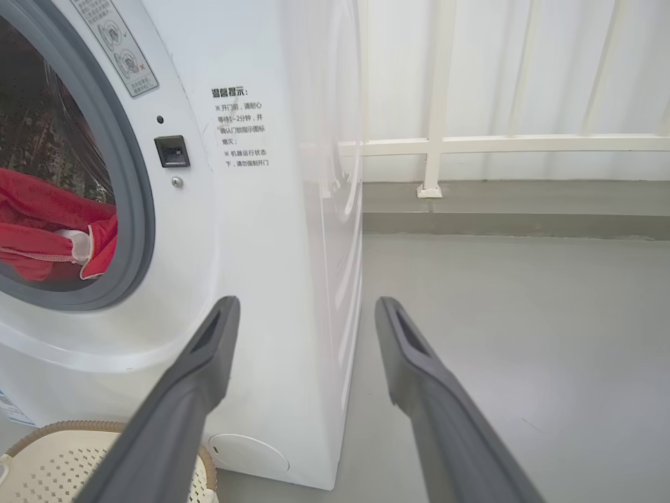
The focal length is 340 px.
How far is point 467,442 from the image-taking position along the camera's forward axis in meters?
0.063

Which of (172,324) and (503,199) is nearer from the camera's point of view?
(172,324)

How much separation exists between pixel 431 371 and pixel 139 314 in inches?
13.78

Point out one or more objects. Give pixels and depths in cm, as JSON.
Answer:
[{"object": "cream railing", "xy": [520, 142], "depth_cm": 111.2}]

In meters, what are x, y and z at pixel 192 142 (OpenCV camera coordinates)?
(-0.100, -0.077, 0.237)

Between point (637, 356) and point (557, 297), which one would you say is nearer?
point (637, 356)

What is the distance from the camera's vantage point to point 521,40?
3.405ft

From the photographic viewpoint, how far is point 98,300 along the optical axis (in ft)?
1.108

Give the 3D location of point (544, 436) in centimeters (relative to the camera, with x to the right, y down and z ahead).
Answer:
(32.2, 28.6, 53.3)

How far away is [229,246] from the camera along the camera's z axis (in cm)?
25.4

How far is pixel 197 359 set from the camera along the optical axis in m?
0.075

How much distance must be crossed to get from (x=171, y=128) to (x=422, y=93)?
1.048 metres

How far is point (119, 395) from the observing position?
392mm

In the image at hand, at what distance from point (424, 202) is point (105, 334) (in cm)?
99.6

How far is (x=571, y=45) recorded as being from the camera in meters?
1.020

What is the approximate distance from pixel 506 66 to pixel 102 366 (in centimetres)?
124.0

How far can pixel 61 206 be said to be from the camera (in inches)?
12.46

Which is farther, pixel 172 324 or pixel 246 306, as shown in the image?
pixel 172 324
